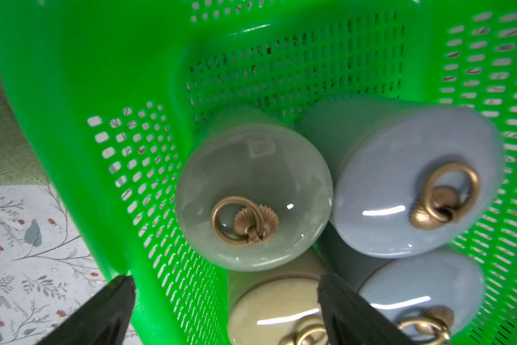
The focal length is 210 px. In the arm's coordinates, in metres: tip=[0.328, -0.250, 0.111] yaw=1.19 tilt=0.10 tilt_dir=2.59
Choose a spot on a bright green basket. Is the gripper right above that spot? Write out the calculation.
Bright green basket: pixel (79, 72)
Going straight down, the gripper lands at: (233, 263)
Gap right in the image ≈ -0.066 m
Gap up in the image ≈ 0.087 m
Image right, in the arm's axes = (cos(yaw), sin(yaw)) = (cos(1.19), sin(1.19)) = (0.372, 0.928)
Image up, in the arm's axes = (-sin(yaw), cos(yaw)) = (-0.928, 0.372)
Move = gap right × image right + gap up × image up = -0.066 × (0.372, 0.928) + 0.087 × (-0.928, 0.372) = (-0.105, -0.029) m
New position = tip + move = (0.328, -0.250) + (-0.105, -0.029) = (0.223, -0.279) m
Distance to move = √((-0.105)² + (-0.029)²) = 0.109 m
Lined up (within 0.02 m)? 0.109 ≥ 0.02, so no
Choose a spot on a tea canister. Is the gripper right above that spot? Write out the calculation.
Tea canister: pixel (414, 158)
Going straight down, the gripper lands at: (233, 263)
Gap right in the image ≈ 0.082 m
Gap up in the image ≈ 0.052 m
Image right, in the arm's axes = (cos(yaw), sin(yaw)) = (cos(1.19), sin(1.19)) = (0.372, 0.928)
Image up, in the arm's axes = (-sin(yaw), cos(yaw)) = (-0.928, 0.372)
Move = gap right × image right + gap up × image up = 0.082 × (0.372, 0.928) + 0.052 × (-0.928, 0.372) = (-0.018, 0.095) m
New position = tip + move = (0.328, -0.250) + (-0.018, 0.095) = (0.310, -0.155) m
Distance to move = √((-0.018)² + 0.095²) = 0.097 m
Lined up (within 0.02 m)? 0.097 ≥ 0.02, so no
